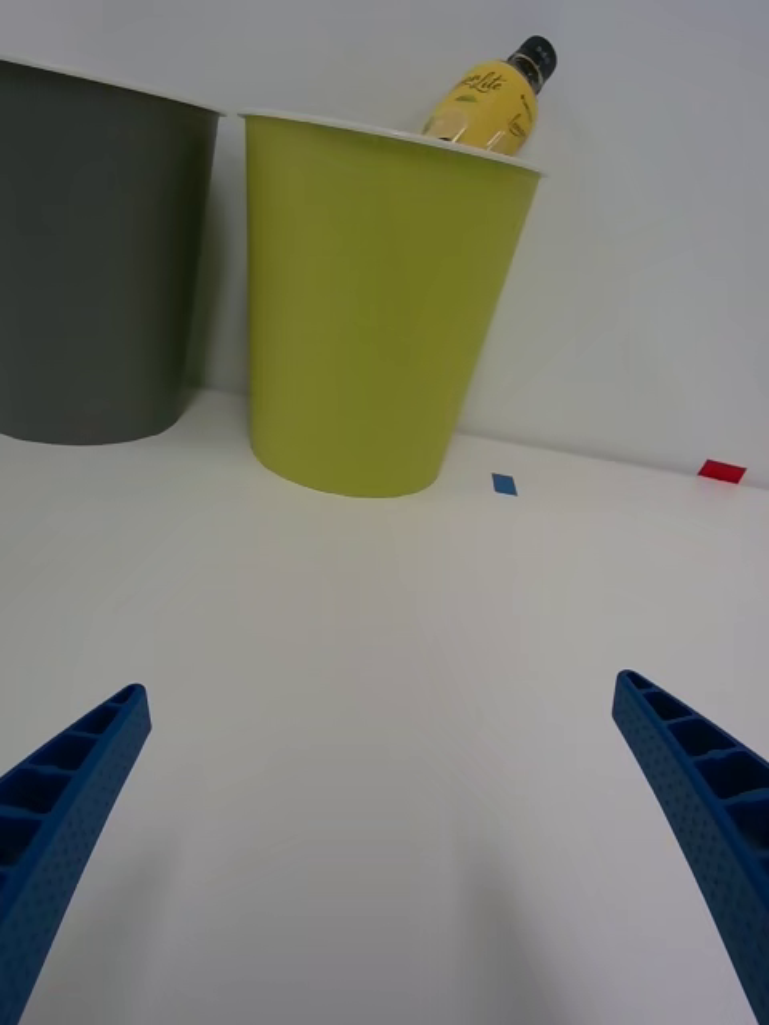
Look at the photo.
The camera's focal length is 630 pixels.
- breadth of the light green bin at pixel (377, 305) (mm): 167
- d(the gray bin at pixel (87, 255), the light green bin at pixel (377, 305)) (mm): 184
- depth to the light green bin at pixel (377, 305) (mm): 385
